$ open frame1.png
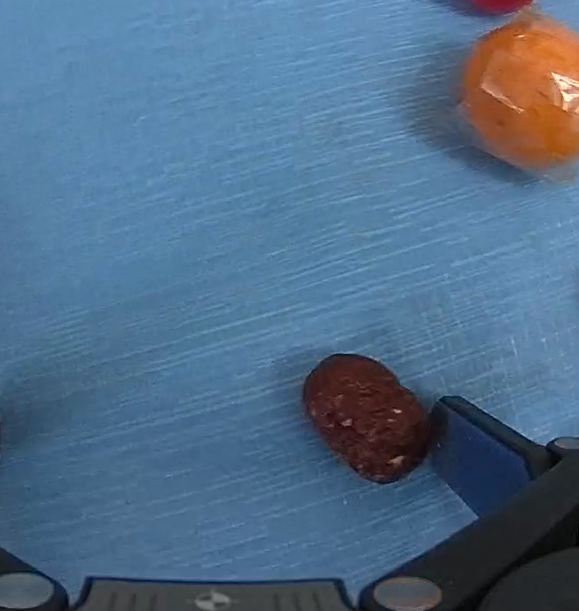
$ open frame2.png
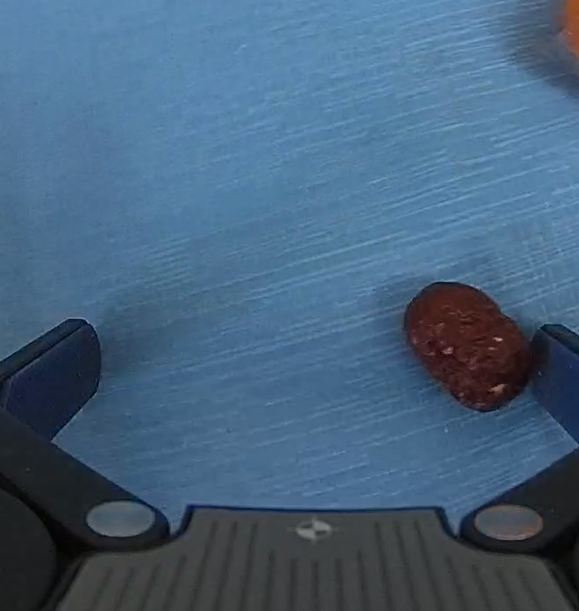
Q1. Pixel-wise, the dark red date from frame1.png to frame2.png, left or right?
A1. Right.

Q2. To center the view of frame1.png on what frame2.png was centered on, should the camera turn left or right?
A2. Left.

